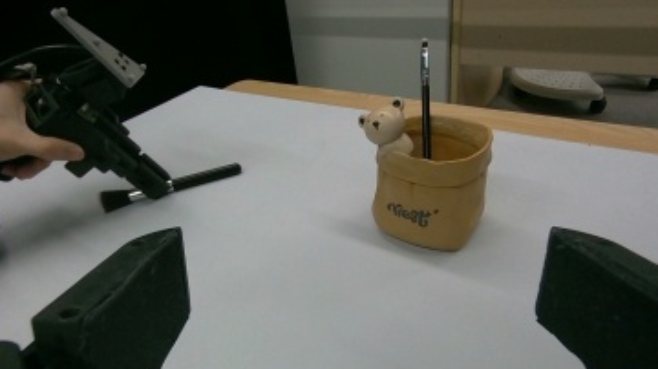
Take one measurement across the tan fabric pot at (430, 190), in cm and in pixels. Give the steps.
Actual size: about 9.8 cm
Opposite edges: (422, 245), (441, 117)
Size in pixels = sqrt((441 - 422)^2 + (245 - 117)^2) = 129 px
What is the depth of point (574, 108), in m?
1.70
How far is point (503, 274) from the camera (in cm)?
26.5
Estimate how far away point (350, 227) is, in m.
0.33
